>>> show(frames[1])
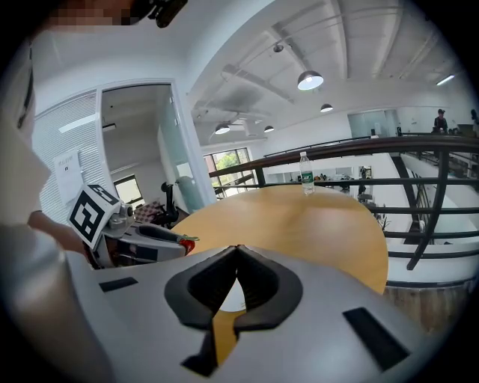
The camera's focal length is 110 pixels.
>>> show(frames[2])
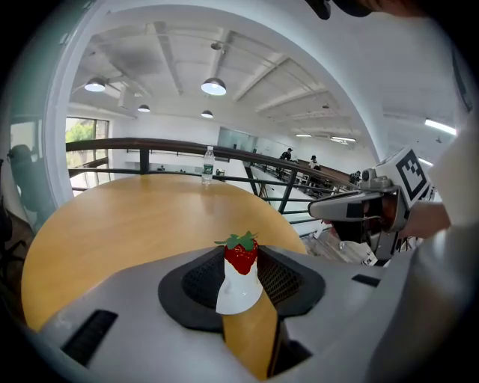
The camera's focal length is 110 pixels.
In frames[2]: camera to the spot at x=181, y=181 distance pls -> Approximately 0.65 m
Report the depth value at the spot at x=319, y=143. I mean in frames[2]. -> Approximately 5.50 m
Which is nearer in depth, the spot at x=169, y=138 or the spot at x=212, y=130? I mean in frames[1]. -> The spot at x=169, y=138
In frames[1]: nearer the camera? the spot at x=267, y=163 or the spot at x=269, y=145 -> The spot at x=267, y=163
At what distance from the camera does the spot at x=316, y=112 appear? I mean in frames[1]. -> Approximately 4.18 m
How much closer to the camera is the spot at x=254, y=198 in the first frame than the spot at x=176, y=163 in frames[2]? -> 4.70 m
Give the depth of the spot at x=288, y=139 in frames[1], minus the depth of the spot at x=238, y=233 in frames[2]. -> 5.49 m
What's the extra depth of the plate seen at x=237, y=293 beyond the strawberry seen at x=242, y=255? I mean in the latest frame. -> Approximately 0.07 m
